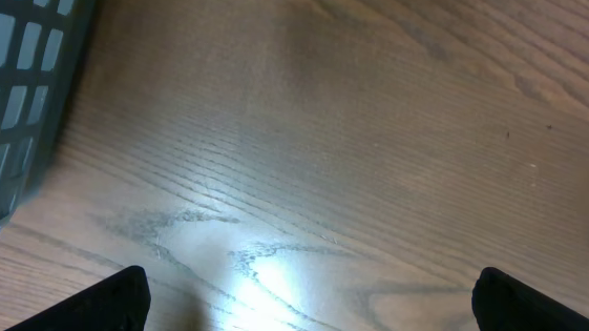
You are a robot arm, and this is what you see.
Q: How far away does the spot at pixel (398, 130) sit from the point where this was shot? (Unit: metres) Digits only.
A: 0.283
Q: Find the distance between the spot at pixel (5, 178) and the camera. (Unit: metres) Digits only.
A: 0.221
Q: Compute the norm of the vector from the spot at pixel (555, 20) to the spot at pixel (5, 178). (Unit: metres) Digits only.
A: 0.419
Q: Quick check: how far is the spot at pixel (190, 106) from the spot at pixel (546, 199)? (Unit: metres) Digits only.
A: 0.322
